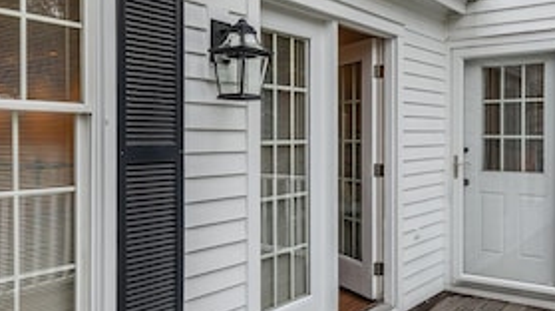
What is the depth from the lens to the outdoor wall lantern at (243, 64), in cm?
266.8
